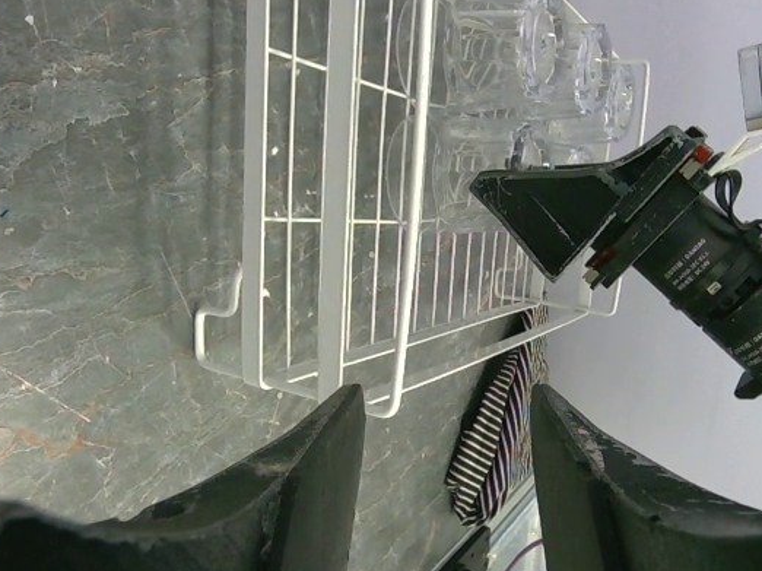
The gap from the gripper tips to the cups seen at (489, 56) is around 10.7 inches.
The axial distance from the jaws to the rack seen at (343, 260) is 4.1 inches.
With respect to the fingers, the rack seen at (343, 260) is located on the left.
